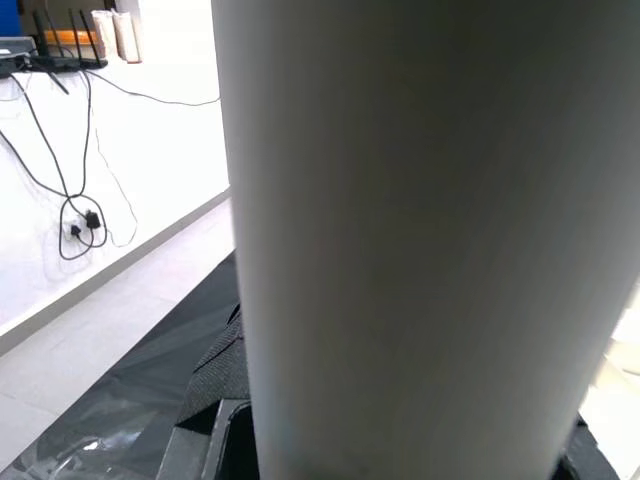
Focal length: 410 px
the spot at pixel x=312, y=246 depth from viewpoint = 5 centimeters
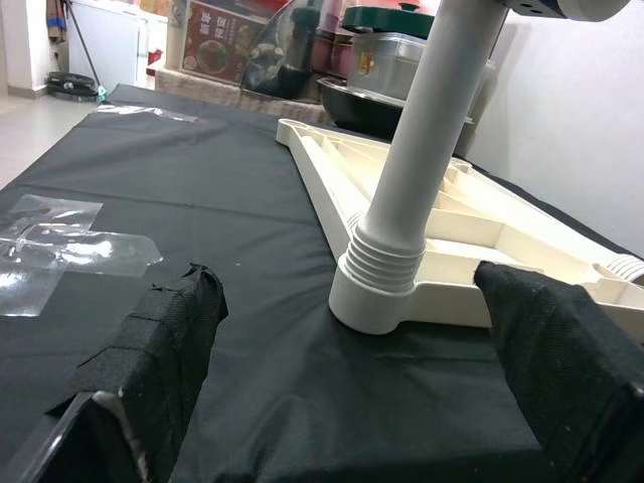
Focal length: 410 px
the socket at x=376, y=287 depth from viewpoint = 26 centimeters
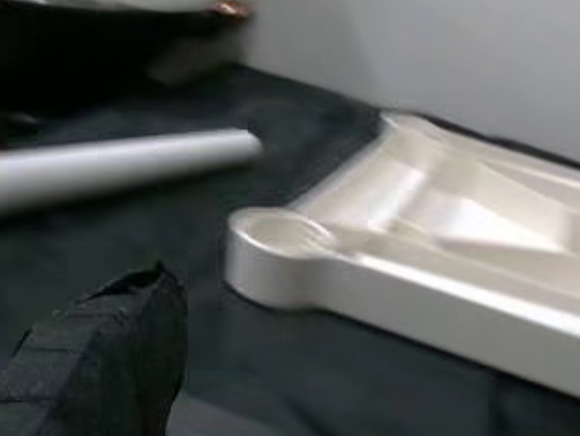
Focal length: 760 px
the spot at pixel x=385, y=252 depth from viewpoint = 44 centimeters
